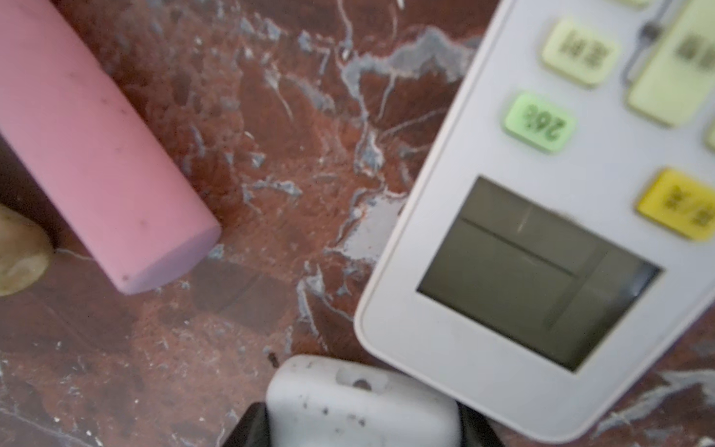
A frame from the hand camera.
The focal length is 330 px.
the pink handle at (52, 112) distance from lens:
7cm
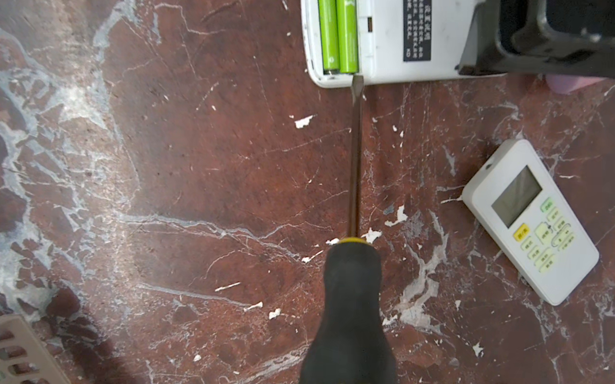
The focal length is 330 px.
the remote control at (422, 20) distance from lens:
18cm
